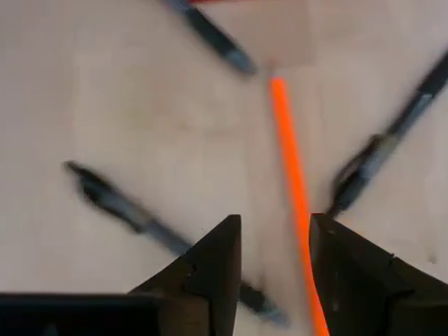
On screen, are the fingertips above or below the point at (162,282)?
The fingertips appear above the point at (162,282) in the photo.
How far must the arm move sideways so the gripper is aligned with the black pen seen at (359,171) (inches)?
Looks like 2.1 inches right.
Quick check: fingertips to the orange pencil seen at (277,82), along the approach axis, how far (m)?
The orange pencil seen at (277,82): 0.098 meters.
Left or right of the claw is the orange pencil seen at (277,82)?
The orange pencil seen at (277,82)? right.
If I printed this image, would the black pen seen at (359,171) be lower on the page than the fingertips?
No.
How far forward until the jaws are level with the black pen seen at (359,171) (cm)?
Roughly 6.8 centimeters ahead of the tips.
